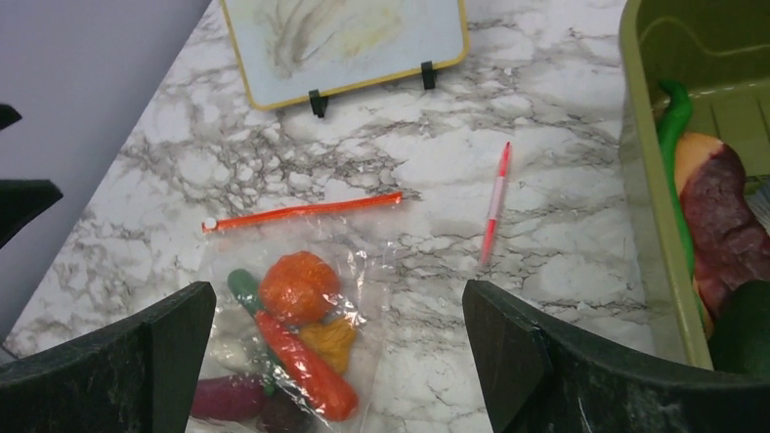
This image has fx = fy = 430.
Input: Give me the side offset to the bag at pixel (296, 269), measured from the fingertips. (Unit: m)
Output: 0.05 left
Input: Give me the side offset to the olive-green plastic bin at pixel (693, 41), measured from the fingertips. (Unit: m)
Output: 0.27 right
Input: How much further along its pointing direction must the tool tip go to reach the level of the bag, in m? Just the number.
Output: 0.17
